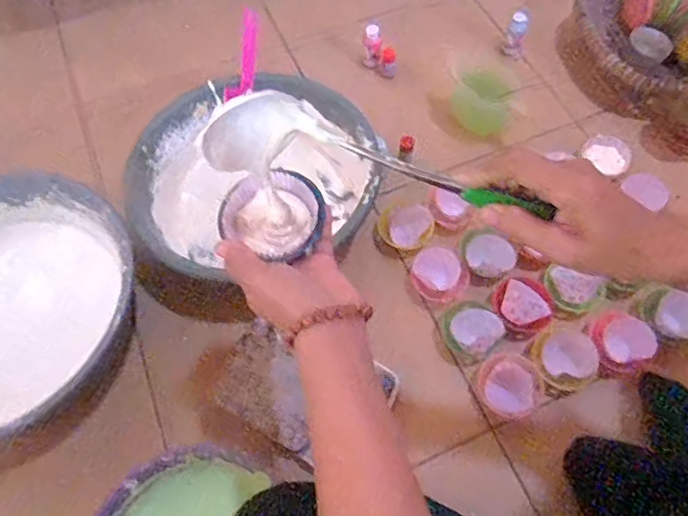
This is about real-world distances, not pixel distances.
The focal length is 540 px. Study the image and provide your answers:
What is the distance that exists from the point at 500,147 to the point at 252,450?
618 mm

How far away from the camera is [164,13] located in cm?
118.6

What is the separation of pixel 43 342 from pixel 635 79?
0.998 m

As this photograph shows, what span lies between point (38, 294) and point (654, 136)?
100.8cm

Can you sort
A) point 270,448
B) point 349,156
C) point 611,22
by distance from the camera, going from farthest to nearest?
point 611,22, point 349,156, point 270,448

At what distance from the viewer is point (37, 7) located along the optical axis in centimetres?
113.0

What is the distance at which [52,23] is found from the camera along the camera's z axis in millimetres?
1128

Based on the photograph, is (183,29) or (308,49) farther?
(183,29)

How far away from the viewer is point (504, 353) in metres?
0.726

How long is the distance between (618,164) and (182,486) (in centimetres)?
78.8

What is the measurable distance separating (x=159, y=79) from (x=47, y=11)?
274 millimetres

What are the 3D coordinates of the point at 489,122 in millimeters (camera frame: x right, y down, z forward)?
(244, -227, 900)

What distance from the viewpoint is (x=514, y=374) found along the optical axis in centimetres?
71.5

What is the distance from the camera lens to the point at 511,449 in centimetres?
69.5

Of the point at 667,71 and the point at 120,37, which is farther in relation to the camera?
the point at 120,37

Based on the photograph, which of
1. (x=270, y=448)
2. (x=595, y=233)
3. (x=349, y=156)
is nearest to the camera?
(x=595, y=233)

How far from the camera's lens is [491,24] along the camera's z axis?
1059mm

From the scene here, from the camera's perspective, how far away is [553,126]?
89.4 cm

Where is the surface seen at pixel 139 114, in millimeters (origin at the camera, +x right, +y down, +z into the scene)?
(-406, -285, 1092)

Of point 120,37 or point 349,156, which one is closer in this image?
point 349,156

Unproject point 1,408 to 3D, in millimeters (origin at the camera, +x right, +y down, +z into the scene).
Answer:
(-435, 192, 707)

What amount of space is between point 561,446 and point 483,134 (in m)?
0.509

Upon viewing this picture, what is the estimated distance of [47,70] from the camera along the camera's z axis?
107.9 cm
